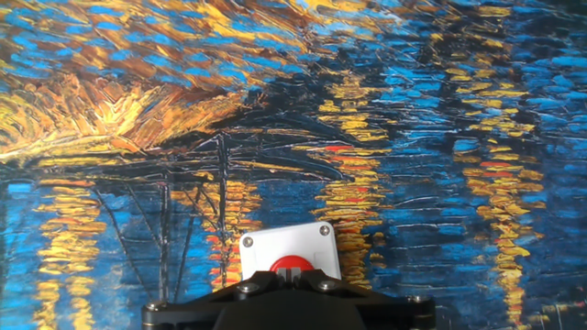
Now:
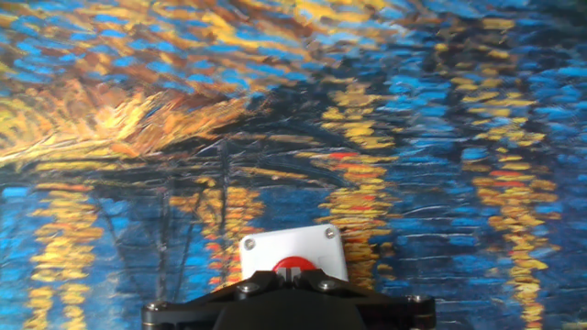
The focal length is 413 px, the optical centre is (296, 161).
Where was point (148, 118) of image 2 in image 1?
[146, 113]
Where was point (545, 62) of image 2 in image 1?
[538, 52]
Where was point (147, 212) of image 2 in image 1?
[148, 206]
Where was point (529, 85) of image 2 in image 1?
[521, 75]
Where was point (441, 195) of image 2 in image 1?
[432, 186]
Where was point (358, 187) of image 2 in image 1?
[352, 179]
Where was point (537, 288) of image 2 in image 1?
[519, 274]
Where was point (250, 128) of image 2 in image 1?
[247, 122]
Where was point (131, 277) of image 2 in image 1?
[135, 269]
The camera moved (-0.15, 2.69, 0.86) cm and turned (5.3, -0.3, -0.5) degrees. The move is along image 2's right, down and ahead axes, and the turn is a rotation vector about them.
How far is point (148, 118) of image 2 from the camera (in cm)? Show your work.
Match in image 1: (146, 113)
Lens distortion: small
Without the rotation = (146, 113) rotated by (-5.3, 0.3, 0.5) degrees = (150, 150)
Disparity in y = 150 - 118 = 32 px
Pixels from centre = 150 - 161 = -11 px
Depth = (focal length · move down - pixels from centre · move ahead) / disparity = (413 · 2.69 - (-11) · 0.86) / 32 = (1110.97 - (-9.46)) / 32 = 1120.43 / 32 = 35.0 cm
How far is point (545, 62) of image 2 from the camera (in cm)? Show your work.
Match in image 1: (538, 52)
Lens distortion: small
Without the rotation = (538, 52) rotated by (-5.3, 0.3, 0.5) degrees = (537, 94)
Disparity in y = 94 - 62 = 32 px
Pixels from centre = 94 - 161 = -67 px
Depth = (focal length · move down - pixels from centre · move ahead) / disparity = (413 · 2.69 - (-67) · 0.86) / 32 = (1110.97 - (-57.62)) / 32 = 1168.59 / 32 = 36.5 cm
